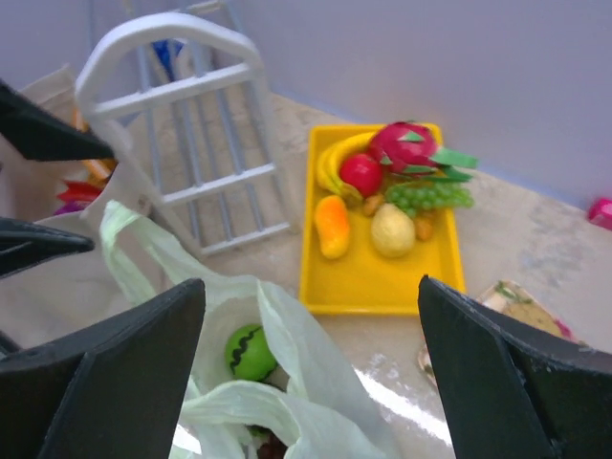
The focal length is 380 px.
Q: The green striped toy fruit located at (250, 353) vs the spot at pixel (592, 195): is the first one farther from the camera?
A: No
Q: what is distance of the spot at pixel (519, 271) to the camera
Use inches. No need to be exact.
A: The spot at pixel (519, 271) sits about 25 in away.
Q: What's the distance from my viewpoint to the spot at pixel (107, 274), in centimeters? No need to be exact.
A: 53 cm or so.
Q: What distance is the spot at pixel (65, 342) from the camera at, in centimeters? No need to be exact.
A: About 8 cm from the camera.
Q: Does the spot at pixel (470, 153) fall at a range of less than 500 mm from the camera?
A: No
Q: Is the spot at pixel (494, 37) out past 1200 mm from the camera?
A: No
